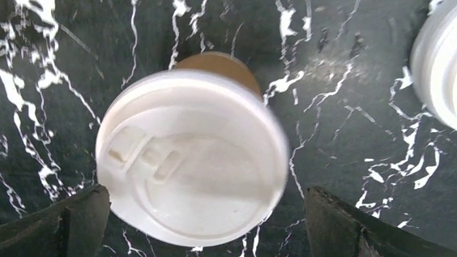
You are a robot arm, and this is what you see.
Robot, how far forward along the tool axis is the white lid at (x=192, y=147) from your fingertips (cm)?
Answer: 0.9 centimeters.
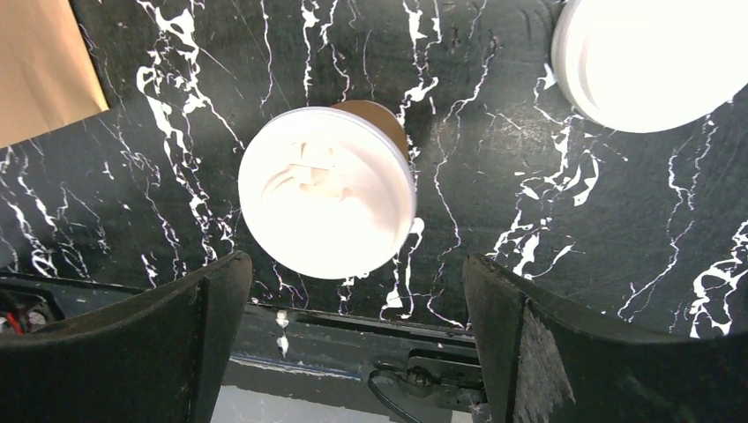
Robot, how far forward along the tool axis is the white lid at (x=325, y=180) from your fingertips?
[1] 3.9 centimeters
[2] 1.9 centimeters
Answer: [1]
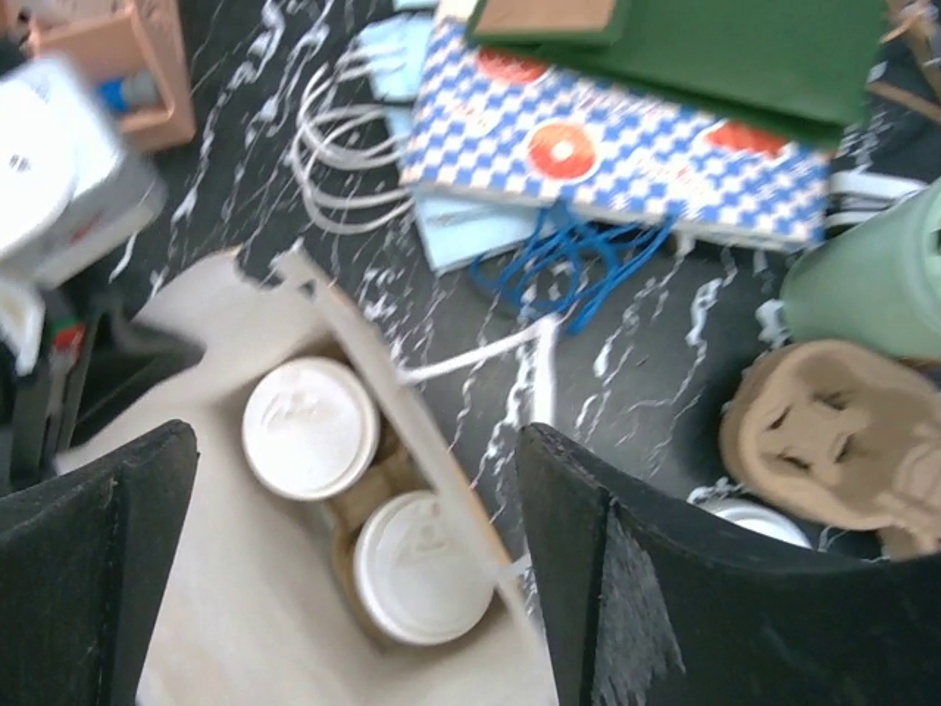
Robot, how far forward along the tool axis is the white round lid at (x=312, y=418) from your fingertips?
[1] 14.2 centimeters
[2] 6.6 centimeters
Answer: [1]
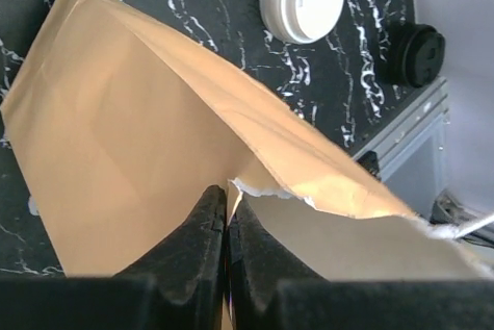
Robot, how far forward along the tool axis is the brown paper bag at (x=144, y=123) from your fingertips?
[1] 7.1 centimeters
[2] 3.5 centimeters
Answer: [2]
